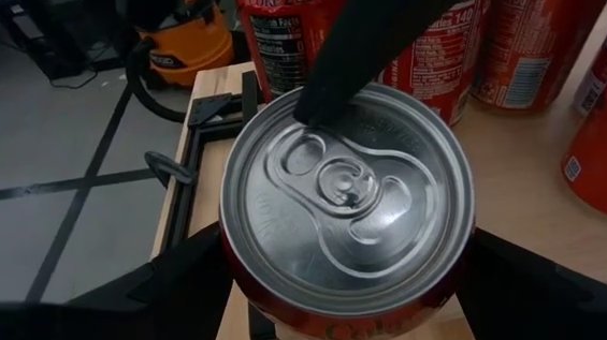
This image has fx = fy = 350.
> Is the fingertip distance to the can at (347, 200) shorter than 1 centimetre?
No
